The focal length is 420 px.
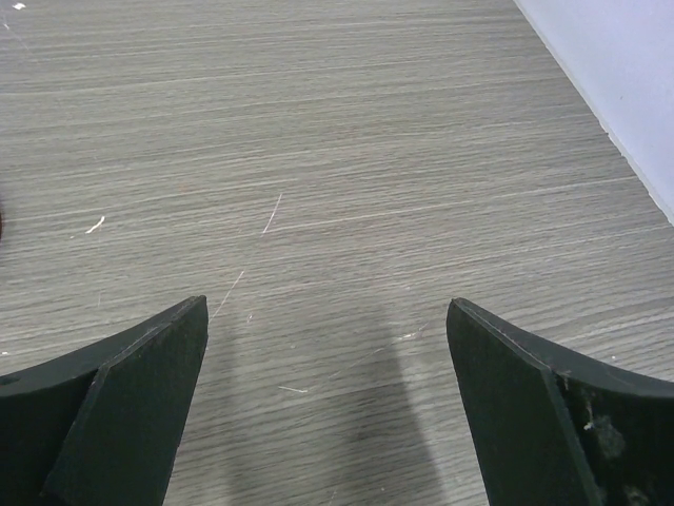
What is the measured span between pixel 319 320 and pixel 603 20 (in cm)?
34.6

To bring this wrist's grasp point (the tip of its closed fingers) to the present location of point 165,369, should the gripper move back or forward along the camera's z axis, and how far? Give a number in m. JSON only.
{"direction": "back", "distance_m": 0.035}

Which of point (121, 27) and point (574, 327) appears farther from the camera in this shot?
point (121, 27)

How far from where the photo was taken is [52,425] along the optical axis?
0.068m

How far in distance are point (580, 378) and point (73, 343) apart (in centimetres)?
19.6

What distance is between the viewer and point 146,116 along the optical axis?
0.255 metres

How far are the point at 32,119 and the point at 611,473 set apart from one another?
0.311m

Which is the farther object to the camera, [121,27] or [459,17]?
[459,17]

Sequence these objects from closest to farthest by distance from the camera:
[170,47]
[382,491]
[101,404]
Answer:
[101,404]
[382,491]
[170,47]

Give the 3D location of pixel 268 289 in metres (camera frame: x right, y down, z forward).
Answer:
(-0.031, 0.016, 0.205)

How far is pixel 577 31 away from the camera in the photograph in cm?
35.5

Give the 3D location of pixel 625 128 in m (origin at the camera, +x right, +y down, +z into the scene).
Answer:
(0.227, -0.100, 0.317)

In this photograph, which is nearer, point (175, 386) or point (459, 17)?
point (175, 386)

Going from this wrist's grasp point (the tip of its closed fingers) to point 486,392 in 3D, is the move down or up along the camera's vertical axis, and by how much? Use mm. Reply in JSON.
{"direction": "down", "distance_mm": 19}

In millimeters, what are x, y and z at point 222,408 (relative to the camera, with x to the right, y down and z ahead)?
(-47, 65, 177)

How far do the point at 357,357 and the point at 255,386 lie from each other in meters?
0.048

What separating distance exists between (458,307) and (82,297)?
17.1 cm

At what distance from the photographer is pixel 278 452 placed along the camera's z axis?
170 mm

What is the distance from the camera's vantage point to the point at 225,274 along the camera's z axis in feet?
0.680

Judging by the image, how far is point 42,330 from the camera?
0.611 ft

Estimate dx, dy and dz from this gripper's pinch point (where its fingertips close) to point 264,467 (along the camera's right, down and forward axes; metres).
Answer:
(-0.025, 0.067, 0.018)

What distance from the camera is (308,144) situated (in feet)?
0.833

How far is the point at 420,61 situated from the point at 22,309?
29.1 centimetres

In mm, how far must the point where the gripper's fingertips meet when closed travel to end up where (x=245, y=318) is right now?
62

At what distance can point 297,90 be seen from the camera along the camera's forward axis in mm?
277

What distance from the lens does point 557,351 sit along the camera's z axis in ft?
0.304

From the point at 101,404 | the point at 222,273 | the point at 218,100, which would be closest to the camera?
the point at 101,404
